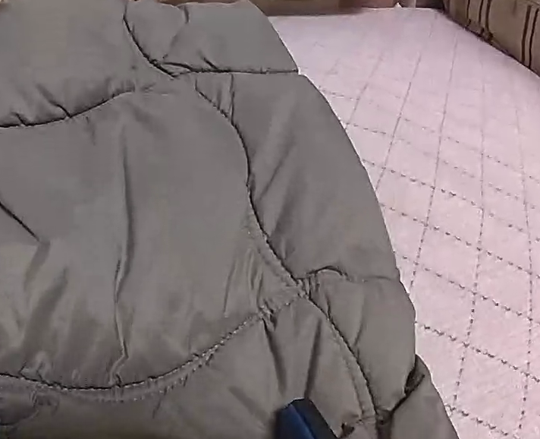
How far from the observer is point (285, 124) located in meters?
0.153

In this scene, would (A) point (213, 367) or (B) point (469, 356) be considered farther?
(B) point (469, 356)

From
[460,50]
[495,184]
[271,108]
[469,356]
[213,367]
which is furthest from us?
[460,50]

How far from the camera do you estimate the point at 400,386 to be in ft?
0.373

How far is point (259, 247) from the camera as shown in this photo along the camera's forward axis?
0.124 meters

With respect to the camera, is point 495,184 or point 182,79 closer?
point 182,79

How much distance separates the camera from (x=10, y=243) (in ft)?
0.337

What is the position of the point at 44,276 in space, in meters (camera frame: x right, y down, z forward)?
(-0.053, 0.013, 0.101)

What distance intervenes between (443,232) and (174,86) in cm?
16.6

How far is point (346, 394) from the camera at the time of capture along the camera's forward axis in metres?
0.107

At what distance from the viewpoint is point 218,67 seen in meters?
0.177

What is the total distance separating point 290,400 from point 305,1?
1.700 ft

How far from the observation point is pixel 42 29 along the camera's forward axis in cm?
16.0

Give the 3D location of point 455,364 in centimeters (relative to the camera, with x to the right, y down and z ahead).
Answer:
(8.6, 5.9, 18.9)

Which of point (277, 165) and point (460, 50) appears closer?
point (277, 165)

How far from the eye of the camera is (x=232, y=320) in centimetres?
11.0

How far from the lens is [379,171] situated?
287 millimetres

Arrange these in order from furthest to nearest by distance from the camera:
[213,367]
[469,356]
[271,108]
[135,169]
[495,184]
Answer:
[495,184] > [469,356] > [271,108] > [135,169] > [213,367]

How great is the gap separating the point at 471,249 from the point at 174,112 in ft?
0.583

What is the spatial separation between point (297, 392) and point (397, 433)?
0.030 metres

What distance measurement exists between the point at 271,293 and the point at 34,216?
0.064 meters

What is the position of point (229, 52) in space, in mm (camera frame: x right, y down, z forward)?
(-14, -69, 185)

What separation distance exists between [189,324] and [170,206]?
34 mm
